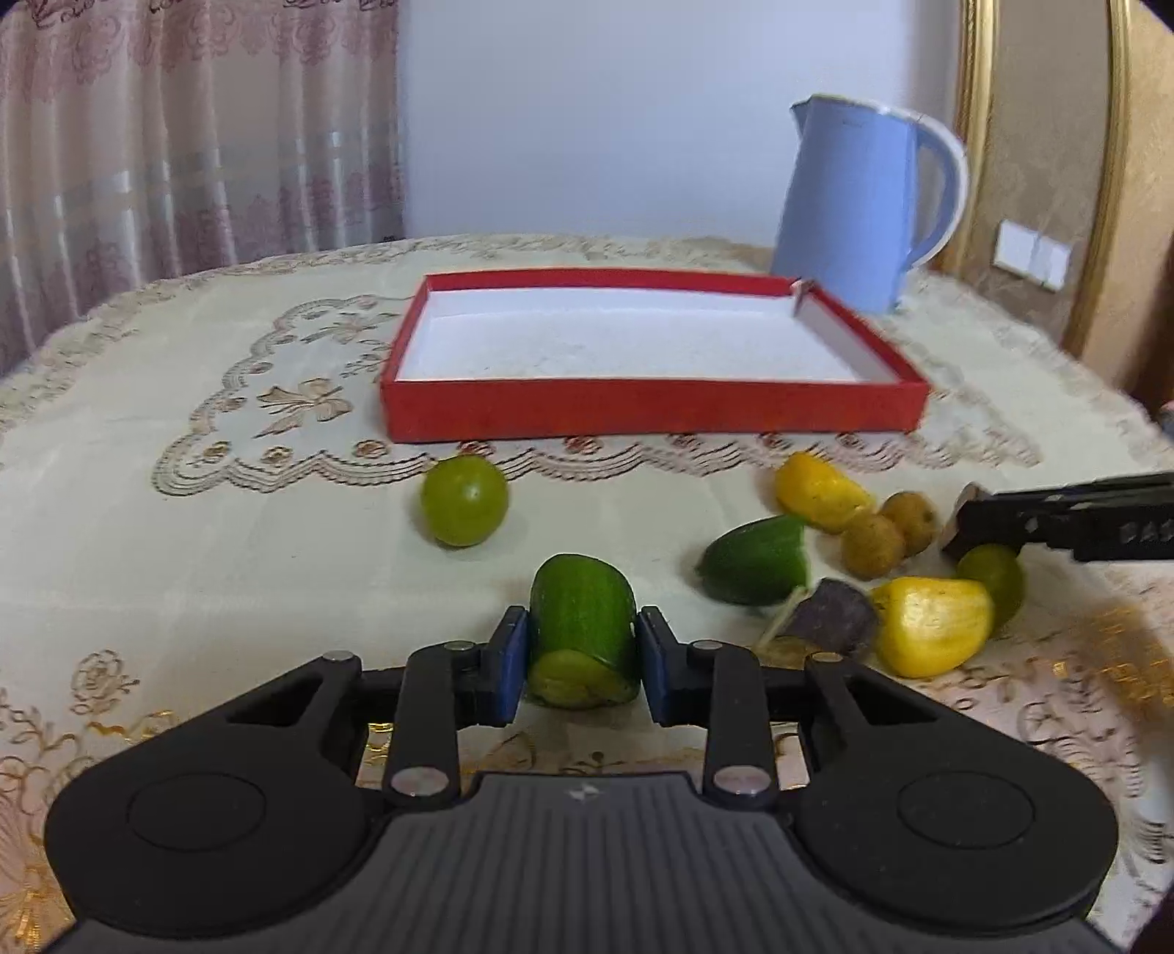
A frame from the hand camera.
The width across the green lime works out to 34 millimetres.
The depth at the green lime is 198 millimetres.
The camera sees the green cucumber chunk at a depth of 134 millimetres.
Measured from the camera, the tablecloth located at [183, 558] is 189 millimetres away.
